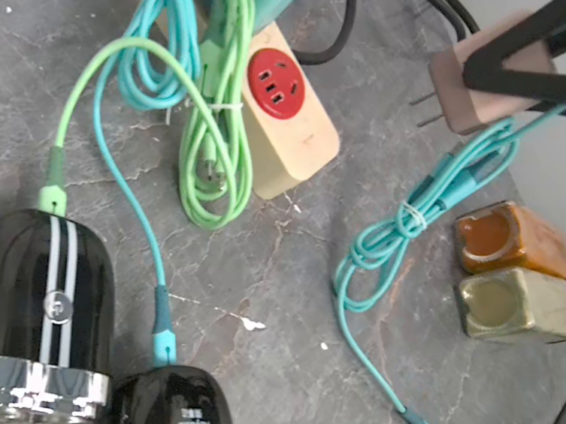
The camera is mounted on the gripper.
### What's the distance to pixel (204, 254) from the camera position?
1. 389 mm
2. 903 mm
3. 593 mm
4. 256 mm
4

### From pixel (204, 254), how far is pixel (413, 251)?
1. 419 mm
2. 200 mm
2

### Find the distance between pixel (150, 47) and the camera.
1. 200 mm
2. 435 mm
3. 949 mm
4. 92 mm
1

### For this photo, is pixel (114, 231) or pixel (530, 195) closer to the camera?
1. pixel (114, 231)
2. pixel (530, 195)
1

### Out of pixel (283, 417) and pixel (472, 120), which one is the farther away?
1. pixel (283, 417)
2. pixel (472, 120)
2

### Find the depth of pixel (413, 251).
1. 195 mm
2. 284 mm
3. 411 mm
3

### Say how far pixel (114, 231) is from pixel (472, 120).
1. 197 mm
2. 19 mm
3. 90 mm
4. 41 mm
1

